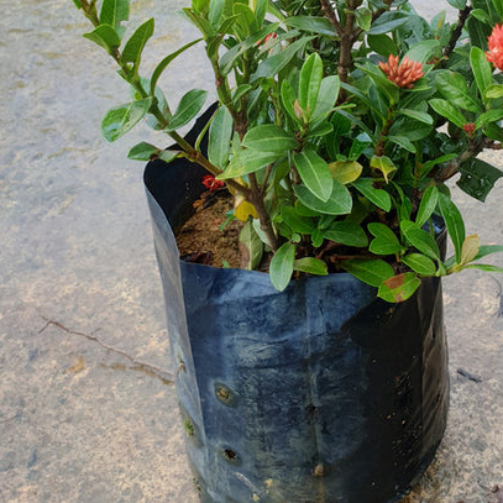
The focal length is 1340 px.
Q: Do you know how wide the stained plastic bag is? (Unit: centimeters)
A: Just about 21.0 cm.
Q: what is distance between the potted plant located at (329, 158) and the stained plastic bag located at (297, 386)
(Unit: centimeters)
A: Roughly 15.5 cm.
